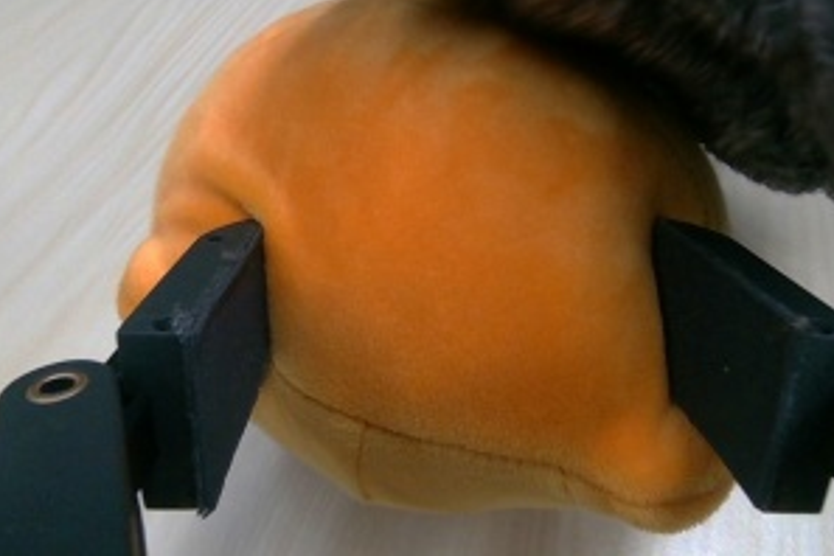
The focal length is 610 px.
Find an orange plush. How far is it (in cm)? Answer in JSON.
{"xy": [456, 175], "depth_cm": 8.4}
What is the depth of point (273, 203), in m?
0.092
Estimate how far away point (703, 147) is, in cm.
9.5
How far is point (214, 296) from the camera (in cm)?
7.4
